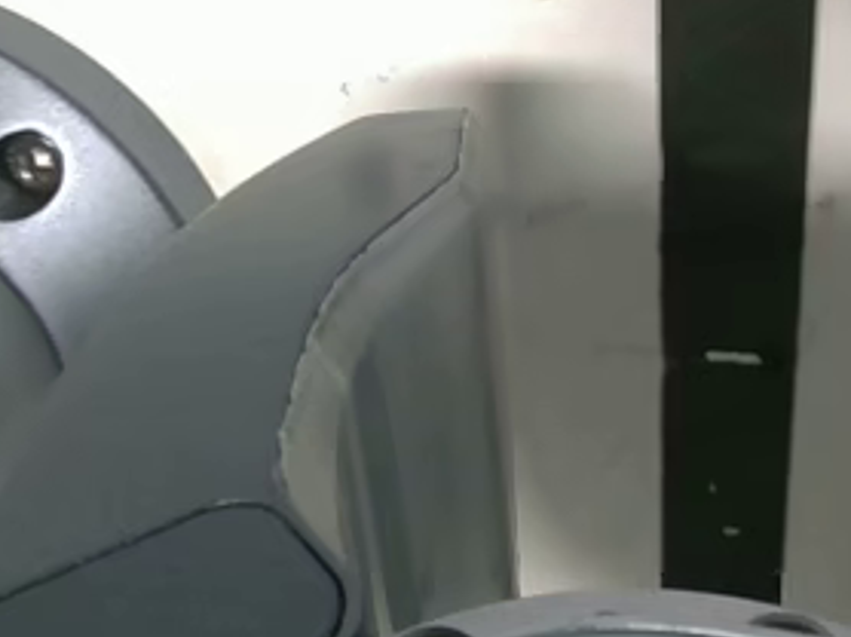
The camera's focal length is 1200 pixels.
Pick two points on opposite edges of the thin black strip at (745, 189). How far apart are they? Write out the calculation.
True size ≈ 1.9 cm
Edge pixels: (663, 185), (804, 192)
Apparent size = √((804 − 663)² + (192 − 185)²) = 141 px
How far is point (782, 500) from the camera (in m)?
0.19
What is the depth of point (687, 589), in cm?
20.3
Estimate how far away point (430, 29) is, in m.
0.16
